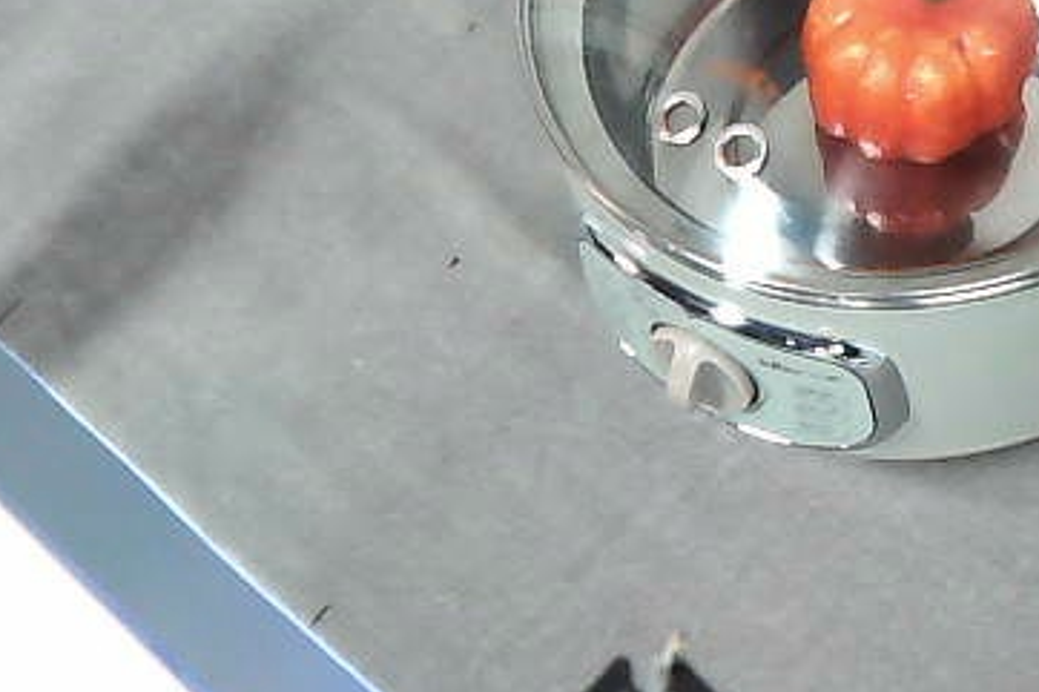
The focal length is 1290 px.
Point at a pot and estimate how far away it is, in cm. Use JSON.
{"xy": [819, 300], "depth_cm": 36.3}
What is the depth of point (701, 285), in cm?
37.9
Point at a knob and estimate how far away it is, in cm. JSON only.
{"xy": [704, 374], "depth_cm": 40.6}
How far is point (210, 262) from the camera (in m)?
0.573
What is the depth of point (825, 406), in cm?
40.3
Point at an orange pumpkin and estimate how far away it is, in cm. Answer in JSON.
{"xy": [922, 58], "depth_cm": 41.9}
